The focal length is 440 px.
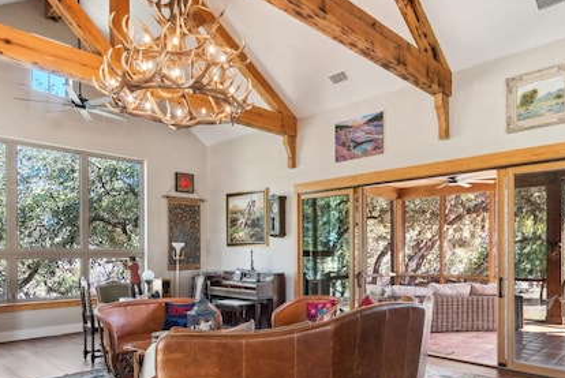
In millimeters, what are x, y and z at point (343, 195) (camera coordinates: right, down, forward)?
(925, 113, 6531)

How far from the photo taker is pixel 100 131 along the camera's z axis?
25.6 feet

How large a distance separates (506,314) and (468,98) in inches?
99.5

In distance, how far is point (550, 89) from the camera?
14.4ft

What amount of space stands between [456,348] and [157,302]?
3.77 metres

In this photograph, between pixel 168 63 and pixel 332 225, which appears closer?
pixel 168 63

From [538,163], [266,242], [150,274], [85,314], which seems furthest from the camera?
[266,242]

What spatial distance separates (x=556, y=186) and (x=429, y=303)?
216 centimetres

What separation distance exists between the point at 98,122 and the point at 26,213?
1.84 meters

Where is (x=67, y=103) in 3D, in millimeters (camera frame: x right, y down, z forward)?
(-3323, -1308, 7448)

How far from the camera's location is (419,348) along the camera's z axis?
10.3 ft

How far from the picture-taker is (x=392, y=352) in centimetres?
283

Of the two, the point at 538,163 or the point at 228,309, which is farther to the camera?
the point at 228,309

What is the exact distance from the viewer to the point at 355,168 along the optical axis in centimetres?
634

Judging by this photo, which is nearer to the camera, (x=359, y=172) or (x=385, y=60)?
(x=385, y=60)

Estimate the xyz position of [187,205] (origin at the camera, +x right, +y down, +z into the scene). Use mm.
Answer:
(-1789, 344, 8689)

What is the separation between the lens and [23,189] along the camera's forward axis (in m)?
7.12

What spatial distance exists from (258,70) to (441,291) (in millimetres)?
4434

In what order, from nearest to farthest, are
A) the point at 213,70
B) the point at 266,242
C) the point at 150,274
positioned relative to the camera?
the point at 213,70
the point at 150,274
the point at 266,242

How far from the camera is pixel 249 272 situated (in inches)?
295

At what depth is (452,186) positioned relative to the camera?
29.0 ft

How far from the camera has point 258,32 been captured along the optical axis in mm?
6404

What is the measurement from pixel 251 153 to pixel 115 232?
8.96ft
